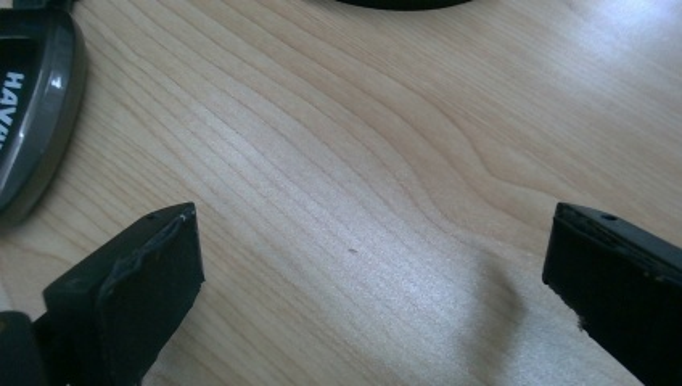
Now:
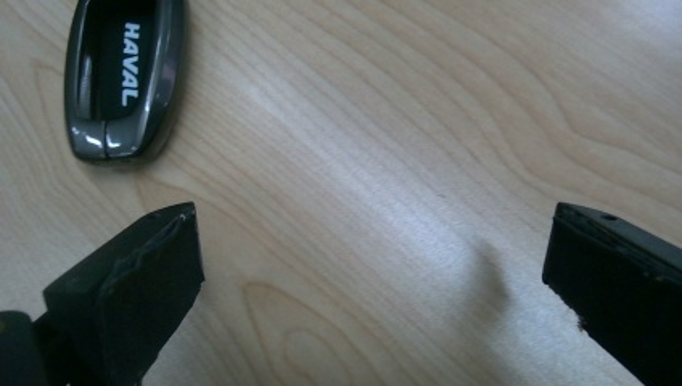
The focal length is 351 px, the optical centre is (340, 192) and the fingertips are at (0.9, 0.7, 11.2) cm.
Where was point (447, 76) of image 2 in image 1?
[361, 122]
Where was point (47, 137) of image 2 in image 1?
out of view
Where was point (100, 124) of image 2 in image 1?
out of view
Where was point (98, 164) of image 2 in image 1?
out of view
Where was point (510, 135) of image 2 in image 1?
[426, 181]
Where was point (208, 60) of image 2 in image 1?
[104, 110]
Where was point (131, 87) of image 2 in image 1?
[2, 139]
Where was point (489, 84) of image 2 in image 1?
[404, 129]
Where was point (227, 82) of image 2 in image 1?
[123, 134]
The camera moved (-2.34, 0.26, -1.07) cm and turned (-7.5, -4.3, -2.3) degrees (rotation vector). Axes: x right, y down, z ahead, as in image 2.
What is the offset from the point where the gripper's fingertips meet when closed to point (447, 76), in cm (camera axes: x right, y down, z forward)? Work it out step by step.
Same point in image 1: (361, 122)
Lens distortion: small
Corrected for the turn = (361, 122) rotated by (7.5, 4.3, 2.3) degrees = (393, 73)
Shift in x = 393 − 447 = -54 px
Pixels from centre = 393 − 340 = 53 px
Depth = (focal length × move right − pixels from centre × move ahead) / shift = (351 × (-2.34) − 53 × (-1.07)) / (-54) = (-821.34 − (-56.71)) / (-54) = -764.63 / (-54) = 14.2 cm
Right of the camera = (x − centre x) × depth / focal length = (447 − 340) × 14.2 / 351 = 4.3 cm
Down from the camera = (y − centre y) × depth / focal length = (76 − 192) × 14.2 / 351 = -4.7 cm
From the fingertips = (right, down, depth) − fingertips = (4.3, -4.7, 14.2) − (0.9, 0.7, 11.2) = (3.4, -5.4, 3.0) cm
Would the fingertips close on that exact spot? no
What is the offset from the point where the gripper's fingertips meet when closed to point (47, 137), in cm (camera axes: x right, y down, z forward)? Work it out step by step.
Same point in image 1: out of view, so can't triangulate
Depth by eye ≈ 13.3 cm
Right of the camera = (x − centre x) × depth / focal length = (47 − 340) × 13.3 / 351 = -11.1 cm
Down from the camera = (y − centre y) × depth / focal length = (137 − 192) × 13.3 / 351 = -2.1 cm
From the fingertips = (right, down, depth) − fingertips = (-11.1, -2.1, 13.3) − (0.9, 0.7, 11.2) = (-12.0, -2.8, 2.1) cm
Would the fingertips close on that exact spot? no
